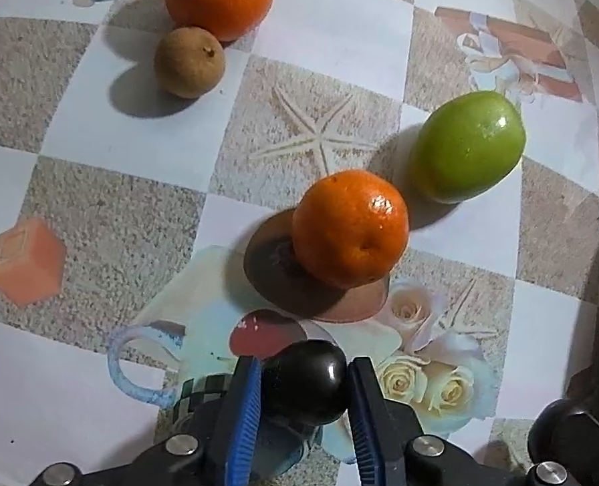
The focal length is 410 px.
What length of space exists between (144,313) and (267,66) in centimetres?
10.4

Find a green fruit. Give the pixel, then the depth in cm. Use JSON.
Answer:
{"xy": [467, 153], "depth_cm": 13.1}

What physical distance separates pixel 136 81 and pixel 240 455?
0.435 ft

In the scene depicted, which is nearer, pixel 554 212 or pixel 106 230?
pixel 106 230

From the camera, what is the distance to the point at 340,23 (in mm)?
164

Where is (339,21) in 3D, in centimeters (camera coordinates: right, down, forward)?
(1.8, -9.9, 16.4)

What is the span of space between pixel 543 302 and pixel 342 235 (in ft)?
0.380

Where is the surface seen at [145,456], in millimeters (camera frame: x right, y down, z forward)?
(-32, 43, 71)

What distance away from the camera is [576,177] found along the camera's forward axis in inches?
7.24

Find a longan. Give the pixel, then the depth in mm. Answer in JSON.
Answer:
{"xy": [188, 61], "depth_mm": 123}

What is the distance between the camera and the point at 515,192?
0.560ft

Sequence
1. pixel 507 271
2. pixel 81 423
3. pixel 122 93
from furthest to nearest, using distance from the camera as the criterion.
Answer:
pixel 507 271, pixel 122 93, pixel 81 423

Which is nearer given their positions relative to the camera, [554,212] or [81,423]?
[81,423]

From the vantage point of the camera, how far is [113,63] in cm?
13.8

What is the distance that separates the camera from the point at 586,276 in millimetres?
176

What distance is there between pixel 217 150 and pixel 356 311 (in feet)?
0.249

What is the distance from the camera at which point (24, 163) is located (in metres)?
0.124

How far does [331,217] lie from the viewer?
0.383ft

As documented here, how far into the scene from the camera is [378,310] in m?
0.147

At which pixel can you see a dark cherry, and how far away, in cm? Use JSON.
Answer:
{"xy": [304, 394], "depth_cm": 11.4}
